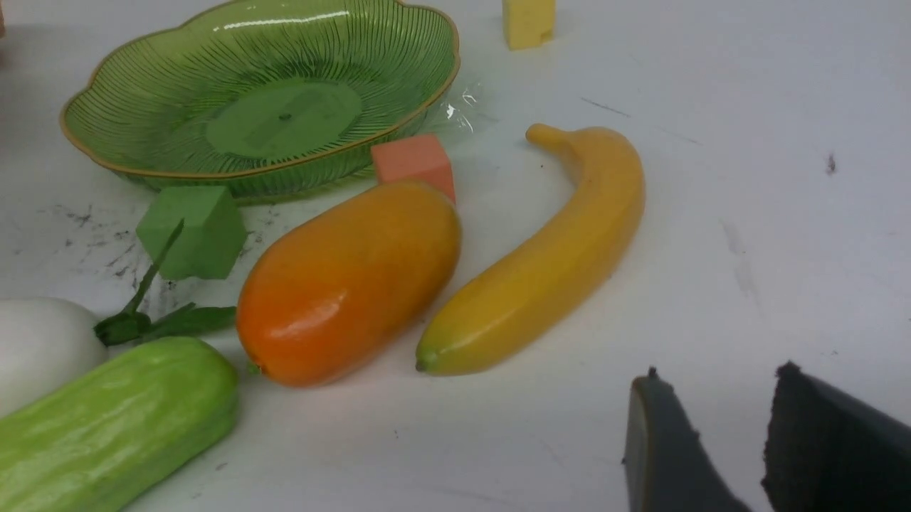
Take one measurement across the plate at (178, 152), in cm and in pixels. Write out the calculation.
Actual span ≈ 22.9 cm
Edge pixels: (68, 100), (438, 100)
Span in the image = 438 − 68 = 370 px
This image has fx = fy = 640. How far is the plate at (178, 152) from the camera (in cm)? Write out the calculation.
Distance = focal length × actual span / span in the image = 640 × 22.9 / 370 = 39.6 cm
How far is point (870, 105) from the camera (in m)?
0.39
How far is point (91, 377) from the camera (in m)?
0.23
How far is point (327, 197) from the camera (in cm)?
37.3
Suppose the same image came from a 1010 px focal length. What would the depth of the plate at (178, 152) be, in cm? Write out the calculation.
Distance = focal length × actual span / span in the image = 1010 × 22.9 / 370 = 62.5 cm
